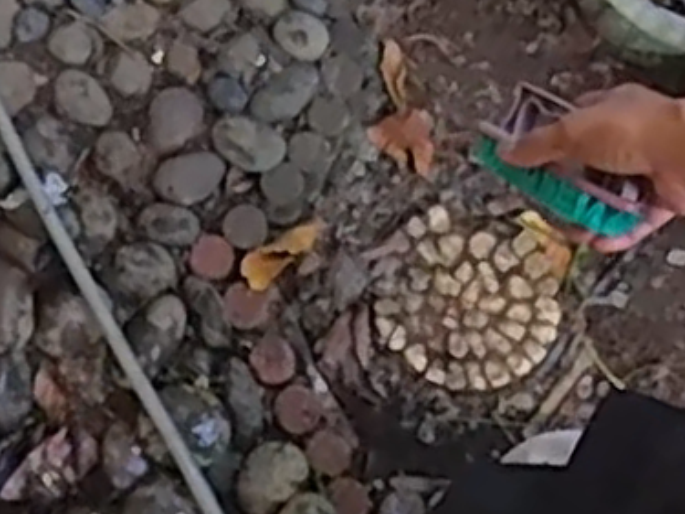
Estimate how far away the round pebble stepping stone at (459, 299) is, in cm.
158.7
